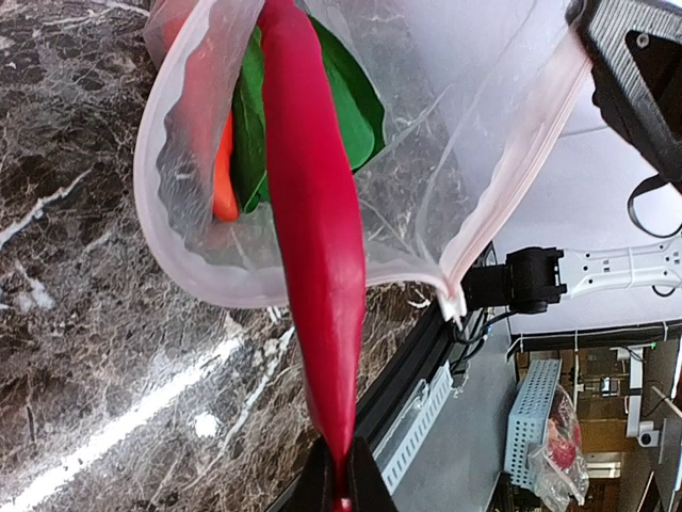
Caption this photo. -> A gripper holds a long red object at the opening of a translucent pouch.
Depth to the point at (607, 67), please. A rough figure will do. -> 8 cm
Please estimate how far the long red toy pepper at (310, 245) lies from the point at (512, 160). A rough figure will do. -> 7 cm
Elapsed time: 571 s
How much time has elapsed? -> 571 seconds have elapsed.
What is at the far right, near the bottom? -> It is a clear plastic bag with something red inside.
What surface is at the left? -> Dark brown marble-patterned surface with white veins
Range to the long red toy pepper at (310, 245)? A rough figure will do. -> 8 cm
